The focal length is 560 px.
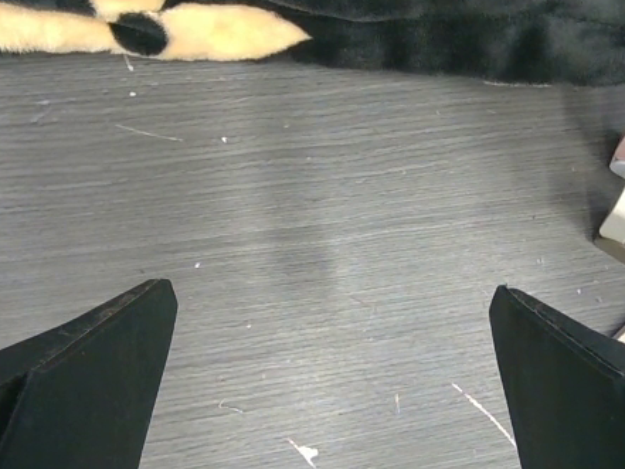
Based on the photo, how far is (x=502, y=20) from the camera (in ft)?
0.937

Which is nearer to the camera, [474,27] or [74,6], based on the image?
[74,6]

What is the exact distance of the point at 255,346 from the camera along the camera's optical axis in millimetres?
323

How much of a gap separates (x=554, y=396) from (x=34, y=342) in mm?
97

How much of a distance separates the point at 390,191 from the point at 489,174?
0.065 m

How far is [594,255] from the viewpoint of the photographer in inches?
13.76

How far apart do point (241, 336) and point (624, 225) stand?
0.237 m

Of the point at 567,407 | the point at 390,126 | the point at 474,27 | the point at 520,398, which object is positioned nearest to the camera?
the point at 567,407

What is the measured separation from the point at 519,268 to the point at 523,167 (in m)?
0.063

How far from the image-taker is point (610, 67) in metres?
0.290

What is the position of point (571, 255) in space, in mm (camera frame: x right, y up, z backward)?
(166, -14, -347)

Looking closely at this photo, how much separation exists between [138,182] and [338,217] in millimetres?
115

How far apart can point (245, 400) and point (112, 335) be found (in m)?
0.225

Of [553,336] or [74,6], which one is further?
[74,6]

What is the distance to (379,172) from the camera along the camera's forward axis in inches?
13.05

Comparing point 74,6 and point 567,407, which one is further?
point 74,6

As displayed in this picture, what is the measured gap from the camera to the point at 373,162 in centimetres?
33.1

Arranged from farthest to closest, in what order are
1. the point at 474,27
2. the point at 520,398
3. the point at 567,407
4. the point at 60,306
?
the point at 60,306, the point at 474,27, the point at 520,398, the point at 567,407

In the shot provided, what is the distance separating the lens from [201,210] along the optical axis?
1.047 ft

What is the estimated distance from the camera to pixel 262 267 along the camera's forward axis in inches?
12.73

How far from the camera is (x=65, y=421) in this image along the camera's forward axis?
92mm

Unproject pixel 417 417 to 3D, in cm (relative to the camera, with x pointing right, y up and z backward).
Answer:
(6.4, -11.1, -33.5)

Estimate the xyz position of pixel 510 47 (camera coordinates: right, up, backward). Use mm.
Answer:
(107, 101, -293)
